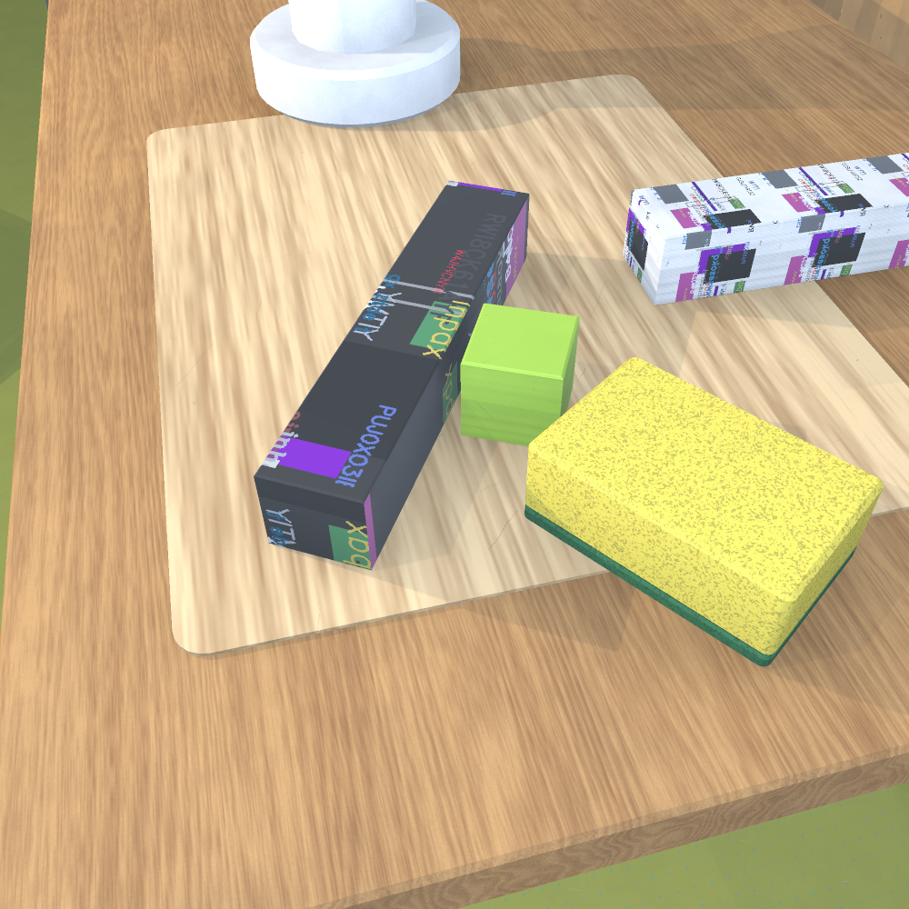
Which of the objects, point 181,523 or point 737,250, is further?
point 737,250

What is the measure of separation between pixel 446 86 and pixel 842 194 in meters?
0.26

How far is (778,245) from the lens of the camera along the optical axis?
1.473 ft

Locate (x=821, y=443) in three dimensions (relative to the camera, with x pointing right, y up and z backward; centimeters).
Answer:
(14.8, 0.5, -39.2)

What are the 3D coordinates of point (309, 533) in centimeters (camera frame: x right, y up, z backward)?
(-5.2, -2.8, -34.4)

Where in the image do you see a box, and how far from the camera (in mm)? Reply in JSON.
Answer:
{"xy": [392, 381], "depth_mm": 364}

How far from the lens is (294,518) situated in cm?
34.1

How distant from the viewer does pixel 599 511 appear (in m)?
0.33

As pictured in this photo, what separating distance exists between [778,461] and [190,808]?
0.721 feet

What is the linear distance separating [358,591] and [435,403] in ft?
0.27

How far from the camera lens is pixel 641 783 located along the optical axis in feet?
0.96

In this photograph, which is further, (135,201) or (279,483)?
(135,201)

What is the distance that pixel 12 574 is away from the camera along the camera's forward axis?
0.35 m

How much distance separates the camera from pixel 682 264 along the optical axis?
0.44m

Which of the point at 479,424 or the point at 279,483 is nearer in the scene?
the point at 279,483

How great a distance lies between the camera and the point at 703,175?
0.54 meters

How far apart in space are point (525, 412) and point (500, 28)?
42.7cm

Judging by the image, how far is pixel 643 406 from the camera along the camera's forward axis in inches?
13.81
